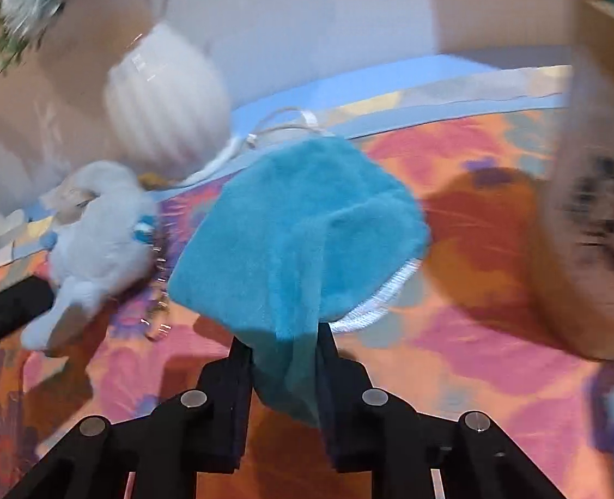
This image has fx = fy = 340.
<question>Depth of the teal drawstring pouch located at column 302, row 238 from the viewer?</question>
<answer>11.5 cm.</answer>
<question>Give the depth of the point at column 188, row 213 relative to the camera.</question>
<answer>The camera is 22.0 cm from the point at column 188, row 213.</answer>
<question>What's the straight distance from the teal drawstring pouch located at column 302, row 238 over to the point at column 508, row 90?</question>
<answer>Straight line: 22.5 cm.</answer>
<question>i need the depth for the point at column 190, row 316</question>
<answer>About 17.3 cm.</answer>
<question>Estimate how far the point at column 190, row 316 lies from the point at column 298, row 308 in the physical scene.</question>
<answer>That's roughly 9.3 cm.</answer>
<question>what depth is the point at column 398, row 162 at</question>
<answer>Estimated at 19.1 cm.</answer>
